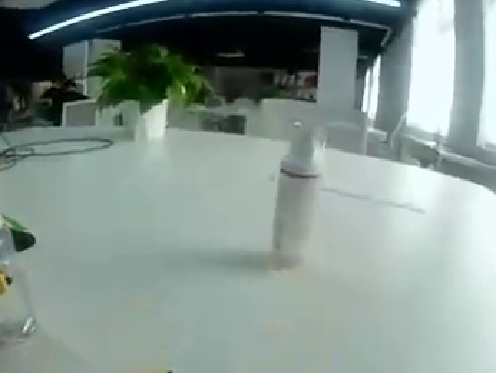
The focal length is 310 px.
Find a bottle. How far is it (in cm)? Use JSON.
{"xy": [303, 164], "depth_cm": 23.0}
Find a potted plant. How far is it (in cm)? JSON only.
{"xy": [146, 81], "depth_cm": 78.0}
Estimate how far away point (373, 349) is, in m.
0.169
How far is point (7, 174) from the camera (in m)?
0.531
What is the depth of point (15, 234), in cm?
15.3
